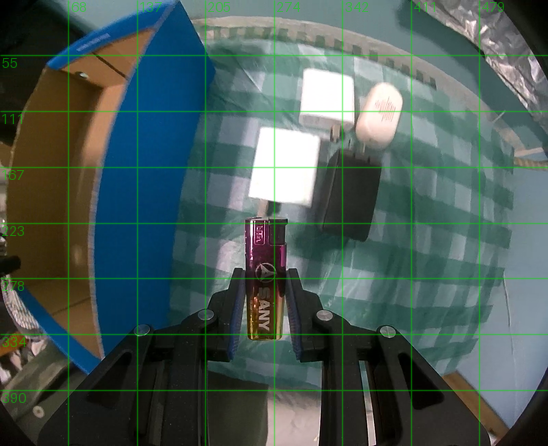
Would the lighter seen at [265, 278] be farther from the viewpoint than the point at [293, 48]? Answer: no
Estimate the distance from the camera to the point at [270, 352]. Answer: 0.192 meters
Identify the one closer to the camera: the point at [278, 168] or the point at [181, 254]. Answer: the point at [278, 168]
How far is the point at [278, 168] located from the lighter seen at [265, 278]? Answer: 0.084 meters
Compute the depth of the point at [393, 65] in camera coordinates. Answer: 0.164 meters
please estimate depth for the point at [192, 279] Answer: 0.196 meters
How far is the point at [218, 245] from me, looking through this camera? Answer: 0.192 meters
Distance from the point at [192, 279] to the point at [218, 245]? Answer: 0.047 meters
